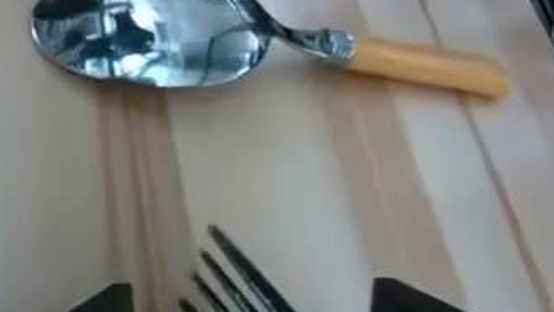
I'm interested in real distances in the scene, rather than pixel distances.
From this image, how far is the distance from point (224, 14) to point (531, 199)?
0.14m

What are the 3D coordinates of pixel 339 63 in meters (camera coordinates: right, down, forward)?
(0.019, -0.029, 0.186)

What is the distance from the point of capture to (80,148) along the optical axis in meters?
0.12

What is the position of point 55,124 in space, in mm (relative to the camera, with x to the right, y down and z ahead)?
(-52, -7, 123)

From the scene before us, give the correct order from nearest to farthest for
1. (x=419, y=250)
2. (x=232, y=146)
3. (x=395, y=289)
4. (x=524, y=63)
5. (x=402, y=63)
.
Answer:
(x=395, y=289) < (x=232, y=146) < (x=419, y=250) < (x=402, y=63) < (x=524, y=63)

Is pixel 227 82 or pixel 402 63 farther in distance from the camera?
pixel 402 63

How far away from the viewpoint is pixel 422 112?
0.21m

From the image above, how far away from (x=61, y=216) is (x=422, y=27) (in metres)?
0.18

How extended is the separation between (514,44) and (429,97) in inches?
3.48

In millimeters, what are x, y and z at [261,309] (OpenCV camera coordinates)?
(-4, 36, 127)

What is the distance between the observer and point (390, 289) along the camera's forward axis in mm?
101

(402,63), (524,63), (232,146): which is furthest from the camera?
(524,63)

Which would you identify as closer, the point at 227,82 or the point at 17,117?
the point at 17,117

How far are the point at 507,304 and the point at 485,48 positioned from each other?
12.4 cm

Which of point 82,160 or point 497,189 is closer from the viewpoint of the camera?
point 82,160

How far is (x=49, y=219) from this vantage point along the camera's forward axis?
0.11 metres

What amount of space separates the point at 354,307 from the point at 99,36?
0.315ft

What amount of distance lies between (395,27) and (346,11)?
24mm

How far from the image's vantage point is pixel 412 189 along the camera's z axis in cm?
18.3

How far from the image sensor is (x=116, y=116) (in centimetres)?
13.4

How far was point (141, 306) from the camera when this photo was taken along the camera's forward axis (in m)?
0.11

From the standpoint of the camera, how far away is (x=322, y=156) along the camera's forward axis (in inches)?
6.60

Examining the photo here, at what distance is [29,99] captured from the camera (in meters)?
0.12
